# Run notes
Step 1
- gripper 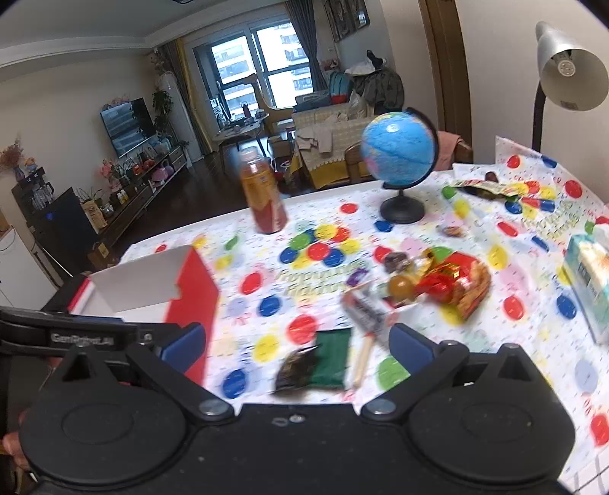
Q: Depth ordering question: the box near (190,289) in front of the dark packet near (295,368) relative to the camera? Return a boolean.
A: False
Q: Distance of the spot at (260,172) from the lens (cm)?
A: Around 53.7 centimetres.
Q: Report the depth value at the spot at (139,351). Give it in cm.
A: Around 7.6 centimetres.
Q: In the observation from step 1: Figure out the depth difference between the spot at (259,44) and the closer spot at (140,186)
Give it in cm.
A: Around 70.4 centimetres.
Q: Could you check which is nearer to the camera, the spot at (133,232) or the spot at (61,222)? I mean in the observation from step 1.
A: The spot at (61,222).
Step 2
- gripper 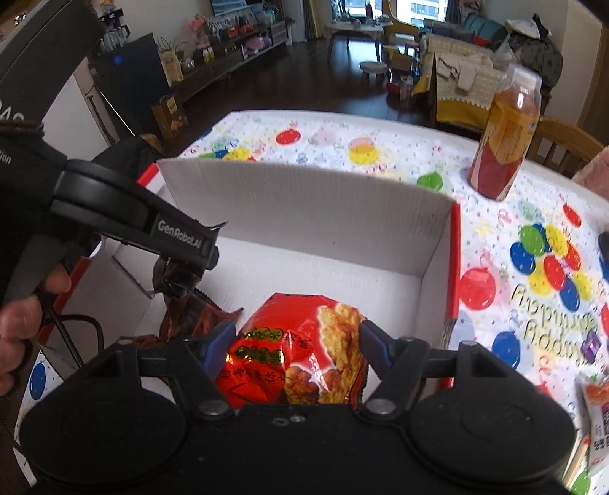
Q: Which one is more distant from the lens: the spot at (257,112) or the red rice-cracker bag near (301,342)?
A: The spot at (257,112).
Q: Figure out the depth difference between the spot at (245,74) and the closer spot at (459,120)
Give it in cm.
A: Around 115.0 centimetres.
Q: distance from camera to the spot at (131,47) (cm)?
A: Around 131.6 centimetres.
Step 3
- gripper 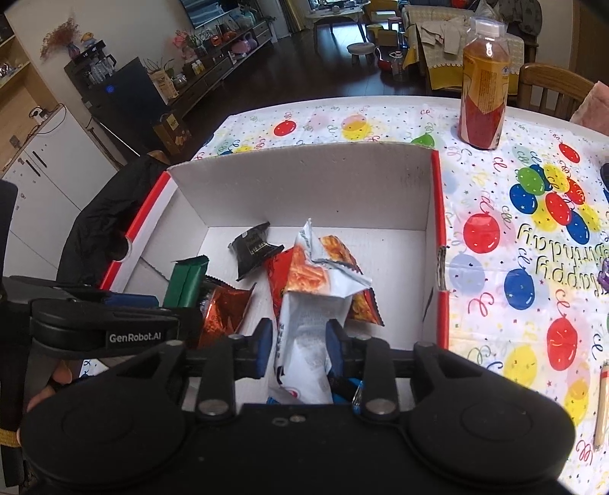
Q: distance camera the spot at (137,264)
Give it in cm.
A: Around 25.5 centimetres.
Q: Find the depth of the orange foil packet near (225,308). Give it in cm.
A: Around 24.2 centimetres.
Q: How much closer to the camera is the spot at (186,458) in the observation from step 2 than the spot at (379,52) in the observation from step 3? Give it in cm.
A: 200.7 centimetres.
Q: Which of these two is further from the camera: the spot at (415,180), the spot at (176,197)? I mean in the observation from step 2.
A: The spot at (415,180).
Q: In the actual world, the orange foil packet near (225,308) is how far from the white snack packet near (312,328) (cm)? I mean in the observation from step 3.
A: Around 11.3 centimetres.
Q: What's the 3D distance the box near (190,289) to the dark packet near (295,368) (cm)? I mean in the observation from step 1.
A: Around 19.5 centimetres.
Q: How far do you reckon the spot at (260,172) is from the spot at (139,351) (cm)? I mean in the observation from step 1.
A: Around 50.3 centimetres.
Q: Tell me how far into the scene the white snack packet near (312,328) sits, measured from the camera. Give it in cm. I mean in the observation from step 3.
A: Around 15.5 centimetres.
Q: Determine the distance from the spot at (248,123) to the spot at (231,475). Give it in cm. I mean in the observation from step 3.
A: Around 56.1 centimetres.
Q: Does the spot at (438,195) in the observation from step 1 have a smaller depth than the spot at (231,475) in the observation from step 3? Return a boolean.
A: False
